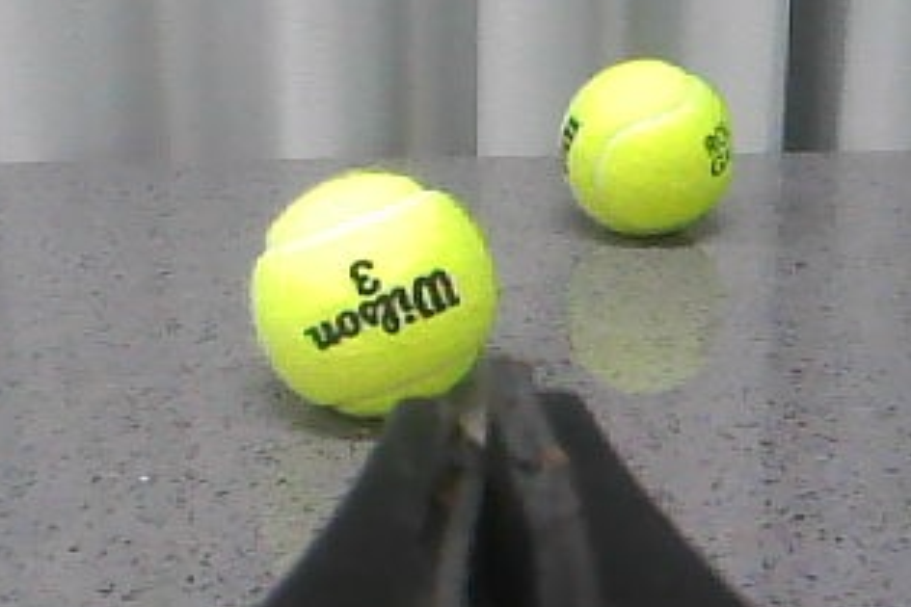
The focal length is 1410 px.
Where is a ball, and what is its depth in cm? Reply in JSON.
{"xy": [371, 273], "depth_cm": 37.1}
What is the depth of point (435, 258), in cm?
38.0
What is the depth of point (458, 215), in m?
0.400
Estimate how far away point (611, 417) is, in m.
0.400
